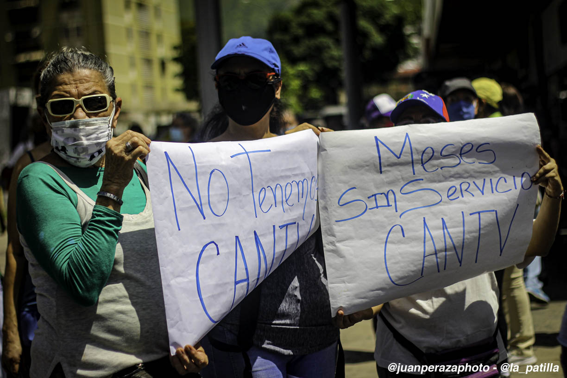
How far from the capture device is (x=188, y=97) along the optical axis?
25.2 meters

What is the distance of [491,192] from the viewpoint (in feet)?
7.06

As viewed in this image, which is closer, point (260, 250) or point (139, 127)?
point (260, 250)

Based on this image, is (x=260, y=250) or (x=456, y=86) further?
(x=456, y=86)

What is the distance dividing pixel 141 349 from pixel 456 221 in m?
1.24

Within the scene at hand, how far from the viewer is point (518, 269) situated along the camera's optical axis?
4027 millimetres

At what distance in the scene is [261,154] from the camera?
2.07 m

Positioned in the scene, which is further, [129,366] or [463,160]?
[463,160]

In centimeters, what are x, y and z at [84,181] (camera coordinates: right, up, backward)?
(-68, 3, -189)

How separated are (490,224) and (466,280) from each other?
248mm

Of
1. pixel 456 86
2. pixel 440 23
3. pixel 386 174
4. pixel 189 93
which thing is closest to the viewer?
pixel 386 174

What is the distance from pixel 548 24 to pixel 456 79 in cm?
931

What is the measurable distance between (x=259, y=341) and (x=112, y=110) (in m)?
0.99

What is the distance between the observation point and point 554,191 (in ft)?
6.94

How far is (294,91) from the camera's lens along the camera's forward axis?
24.6 m

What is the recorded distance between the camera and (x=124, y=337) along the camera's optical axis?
71.1 inches

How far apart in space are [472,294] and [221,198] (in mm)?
1058

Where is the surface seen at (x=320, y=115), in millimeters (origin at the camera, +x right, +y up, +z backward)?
(2121, 4230, -31906)

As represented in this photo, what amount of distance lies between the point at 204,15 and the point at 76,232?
4.49 metres

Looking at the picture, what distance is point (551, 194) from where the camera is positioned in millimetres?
2125

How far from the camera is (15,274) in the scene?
2613 mm

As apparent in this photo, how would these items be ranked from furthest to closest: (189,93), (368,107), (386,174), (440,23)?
(189,93) → (440,23) → (368,107) → (386,174)

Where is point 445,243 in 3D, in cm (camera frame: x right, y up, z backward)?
(62, -21, -211)
